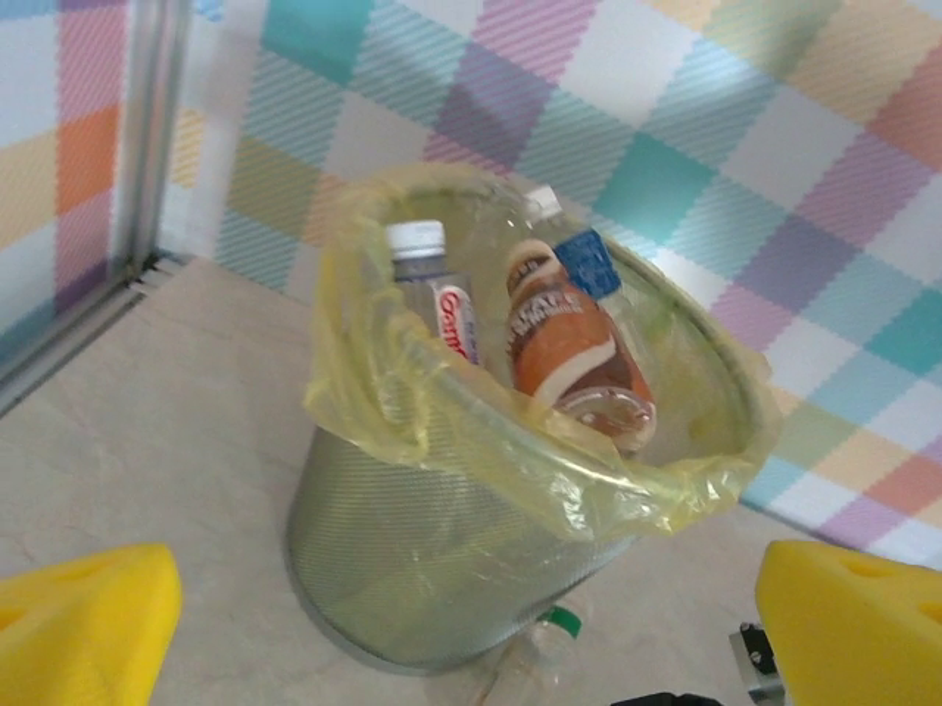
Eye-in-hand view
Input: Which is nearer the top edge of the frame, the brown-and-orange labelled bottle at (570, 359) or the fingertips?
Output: The brown-and-orange labelled bottle at (570, 359)
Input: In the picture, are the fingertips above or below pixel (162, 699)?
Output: Above
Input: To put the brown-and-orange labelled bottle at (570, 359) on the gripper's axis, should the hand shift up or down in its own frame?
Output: Down
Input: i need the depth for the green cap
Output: 464 mm
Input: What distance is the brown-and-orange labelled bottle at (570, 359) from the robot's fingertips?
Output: 170 mm
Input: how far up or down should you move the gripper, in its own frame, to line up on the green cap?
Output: Down: 322 mm
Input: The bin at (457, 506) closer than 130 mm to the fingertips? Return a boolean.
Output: False
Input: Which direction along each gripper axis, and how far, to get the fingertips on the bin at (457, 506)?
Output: Left: 3 mm, down: 127 mm, forward: 163 mm
